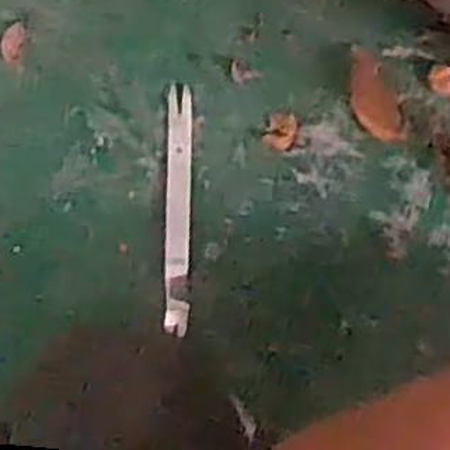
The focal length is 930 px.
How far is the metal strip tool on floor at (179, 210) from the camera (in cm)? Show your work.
Opposite edges: (179, 85), (175, 336)
Real size: about 23.5 cm
Size in the image = sqrt((179 - 175)^2 + (336 - 85)^2) = 251 px
Depth = focal length * real size / size in the image = 930 * 23.5 / 251 = 87.1 cm
